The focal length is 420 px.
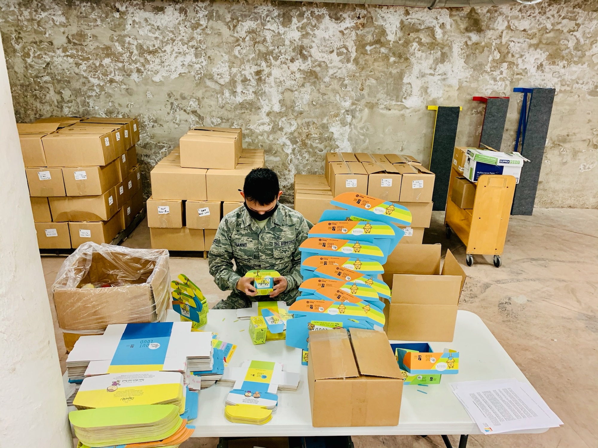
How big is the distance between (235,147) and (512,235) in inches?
131

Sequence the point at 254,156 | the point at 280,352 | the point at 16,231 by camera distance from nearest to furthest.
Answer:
the point at 16,231 < the point at 280,352 < the point at 254,156

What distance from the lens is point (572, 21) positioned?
487 centimetres

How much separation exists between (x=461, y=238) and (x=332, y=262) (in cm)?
301

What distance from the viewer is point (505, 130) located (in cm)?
531

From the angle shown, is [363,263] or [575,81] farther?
[575,81]

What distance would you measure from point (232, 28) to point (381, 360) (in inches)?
170

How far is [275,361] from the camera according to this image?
1.70 metres

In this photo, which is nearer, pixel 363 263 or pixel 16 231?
pixel 16 231

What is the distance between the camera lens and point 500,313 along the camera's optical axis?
3428mm

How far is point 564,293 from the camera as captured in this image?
12.3 feet

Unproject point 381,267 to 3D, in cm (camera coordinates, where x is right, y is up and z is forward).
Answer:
(35, -19, 178)

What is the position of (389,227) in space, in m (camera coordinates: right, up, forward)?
(0.39, -0.02, 1.82)

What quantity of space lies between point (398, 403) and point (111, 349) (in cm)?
101

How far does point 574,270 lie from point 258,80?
3900mm

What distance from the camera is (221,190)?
13.0ft

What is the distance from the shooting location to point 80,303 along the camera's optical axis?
1.56m

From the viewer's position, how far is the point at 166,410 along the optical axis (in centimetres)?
125

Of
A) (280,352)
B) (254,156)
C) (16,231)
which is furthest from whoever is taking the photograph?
(254,156)

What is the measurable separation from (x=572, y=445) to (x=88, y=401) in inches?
94.6

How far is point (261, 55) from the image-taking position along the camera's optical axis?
4797mm

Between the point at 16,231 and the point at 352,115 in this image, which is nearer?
the point at 16,231

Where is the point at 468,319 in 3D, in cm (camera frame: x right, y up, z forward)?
(83, -47, 206)
